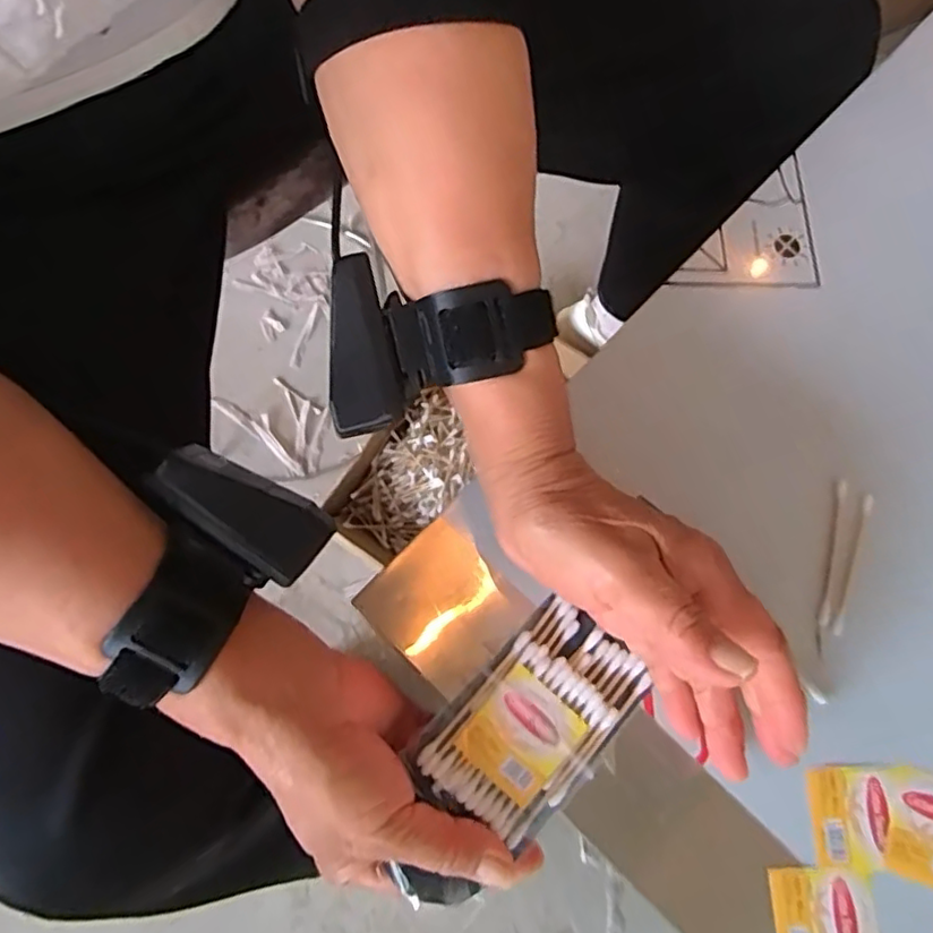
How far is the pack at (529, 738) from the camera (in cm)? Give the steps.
Opposite edges: (612, 636), (449, 811)
Actual span ≈ 10.3 cm
Apparent span = √((612 - 449)² + (811 - 636)²) = 239 px
Focal length ≈ 690 px
Depth = focal length × actual span / apparent span = 690 × 10.3 / 239 = 29.7 cm
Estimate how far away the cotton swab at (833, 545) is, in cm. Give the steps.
Opposite edges: (843, 479), (822, 629)
Actual span ≈ 7.2 cm
Apparent span = √((843 - 822)² + (629 - 479)²) = 151 px
Depth = focal length × actual span / apparent span = 690 × 7.2 / 151 = 32.9 cm
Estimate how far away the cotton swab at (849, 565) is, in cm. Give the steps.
Opposite edges: (869, 493), (834, 636)
Actual span ≈ 7.0 cm
Apparent span = √((869 - 834)² + (636 - 493)²) = 147 px
Depth = focal length × actual span / apparent span = 690 × 7.0 / 147 = 32.9 cm
